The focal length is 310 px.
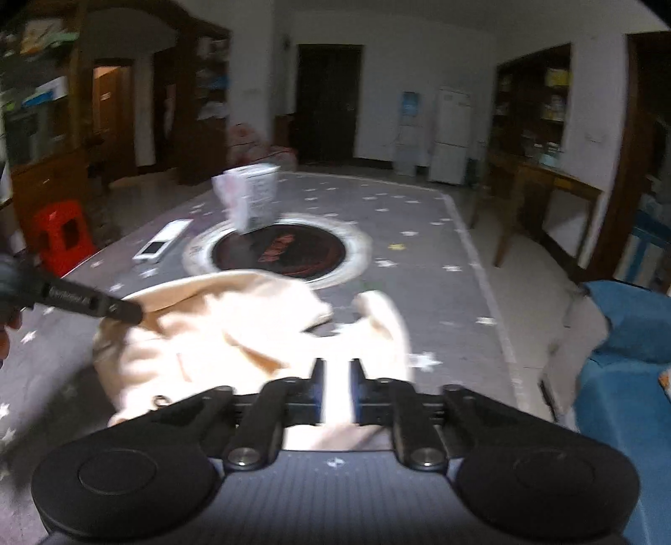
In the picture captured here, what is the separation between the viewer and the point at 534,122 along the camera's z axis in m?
2.698

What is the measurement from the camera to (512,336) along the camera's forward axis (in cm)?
140.3

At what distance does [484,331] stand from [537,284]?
6.490 ft

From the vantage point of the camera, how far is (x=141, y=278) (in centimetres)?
41.4

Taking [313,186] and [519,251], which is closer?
[313,186]

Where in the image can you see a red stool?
(61, 235)

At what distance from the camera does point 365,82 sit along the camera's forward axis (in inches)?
154.16

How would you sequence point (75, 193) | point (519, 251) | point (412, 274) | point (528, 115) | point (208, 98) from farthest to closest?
point (208, 98) > point (528, 115) > point (519, 251) > point (75, 193) > point (412, 274)

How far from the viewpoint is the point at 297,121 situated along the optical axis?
14.262ft

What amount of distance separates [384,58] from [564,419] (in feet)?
15.900

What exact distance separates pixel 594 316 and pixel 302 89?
4.791m

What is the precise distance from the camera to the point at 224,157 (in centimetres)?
374.4

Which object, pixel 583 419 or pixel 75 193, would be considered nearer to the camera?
pixel 583 419

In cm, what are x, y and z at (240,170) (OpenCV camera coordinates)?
(-17.4, -22.0, 52.3)

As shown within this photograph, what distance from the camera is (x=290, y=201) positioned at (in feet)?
2.438

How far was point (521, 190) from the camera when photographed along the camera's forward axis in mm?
1718

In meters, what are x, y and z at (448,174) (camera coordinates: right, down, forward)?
(1.627, -1.677, 4.057)

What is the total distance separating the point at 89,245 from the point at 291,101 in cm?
380.3

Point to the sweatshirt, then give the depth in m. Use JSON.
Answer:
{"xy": [235, 331], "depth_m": 0.239}
